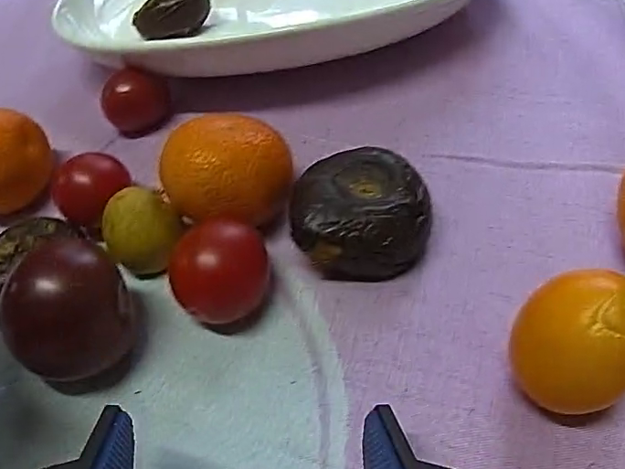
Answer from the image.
If the brown round fruit at (66, 307) slides left in the image, does the sideways gap between it and the red tomato at (218, 270) get smaller?
no
In a frame centered on the brown round fruit at (66, 307) with image x pointing right, is the x coordinate of the red tomato at (218, 270) positive or negative?
positive
